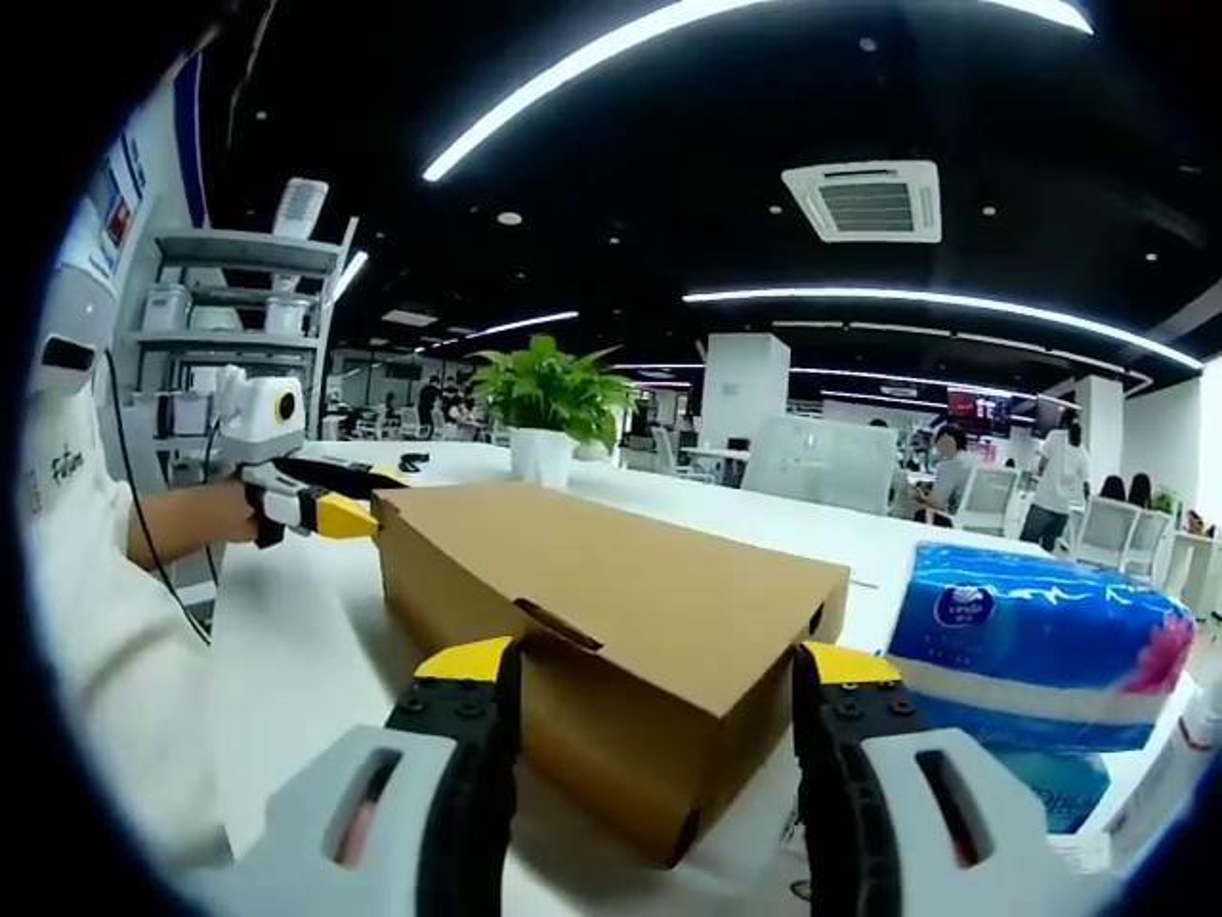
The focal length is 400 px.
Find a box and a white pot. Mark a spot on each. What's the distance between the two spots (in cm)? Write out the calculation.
Box: pixel (659, 629), depth ≈ 11.5 cm
White pot: pixel (541, 453), depth ≈ 85.5 cm
Difference in the image plane ≈ 24.0 cm
Depth difference = 85.5 - 11.5 = 74.0 cm
Total distance = sqrt(difference in the image plane^2 + depth difference^2) = sqrt(24.0^2 + 74.0^2) = 77.8 cm
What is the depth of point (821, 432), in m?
1.14
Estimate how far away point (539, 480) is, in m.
0.88
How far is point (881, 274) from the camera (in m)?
2.94
